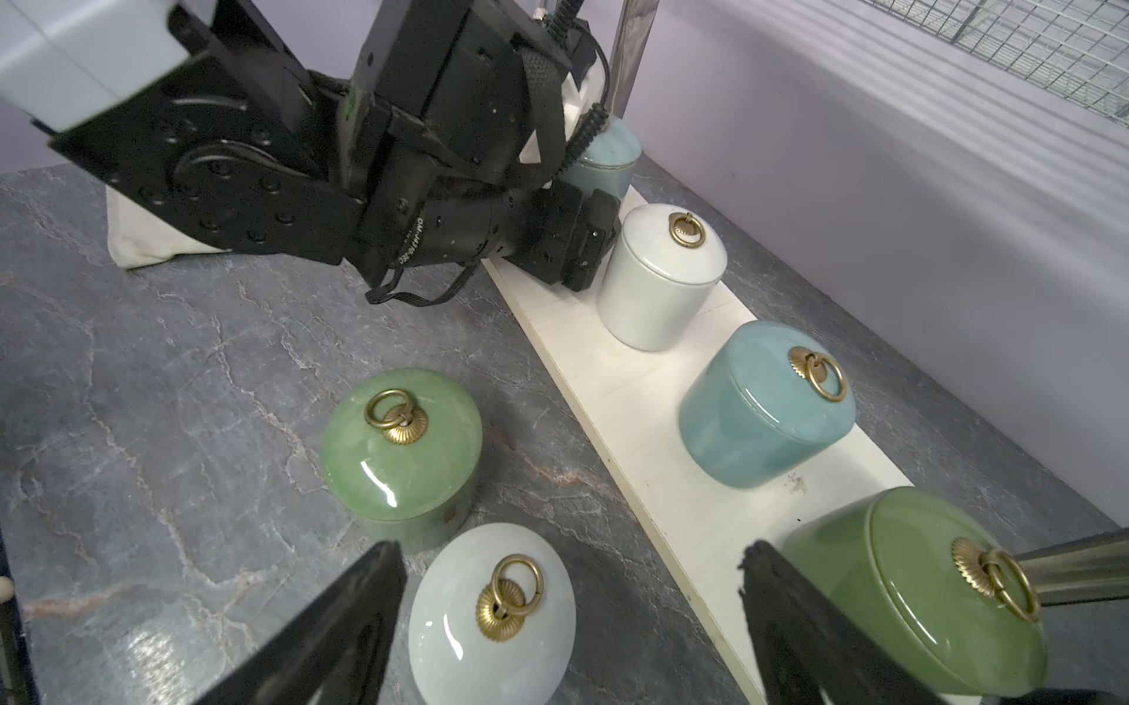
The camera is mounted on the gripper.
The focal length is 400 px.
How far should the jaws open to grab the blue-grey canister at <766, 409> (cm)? The blue-grey canister at <766, 409>: about 9.7 cm.
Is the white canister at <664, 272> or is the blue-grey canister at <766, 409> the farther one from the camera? The white canister is deeper.
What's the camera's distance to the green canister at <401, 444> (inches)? 7.7 in from the camera.
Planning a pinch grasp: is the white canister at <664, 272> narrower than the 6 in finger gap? Yep.
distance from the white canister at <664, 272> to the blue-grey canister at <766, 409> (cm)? About 9.6 cm apart.
